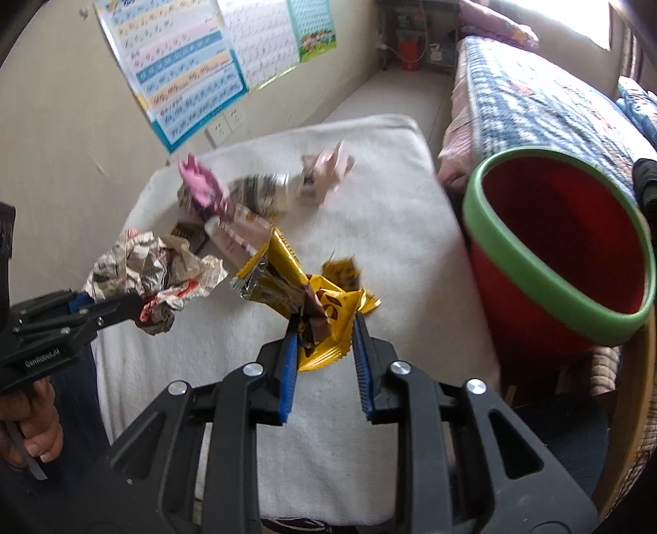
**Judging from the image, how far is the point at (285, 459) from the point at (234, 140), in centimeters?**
about 94.6 centimetres

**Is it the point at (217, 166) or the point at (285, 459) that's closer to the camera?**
the point at (285, 459)

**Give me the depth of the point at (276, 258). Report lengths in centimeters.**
about 11.3 centimetres

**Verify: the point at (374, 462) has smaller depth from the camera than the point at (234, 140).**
yep

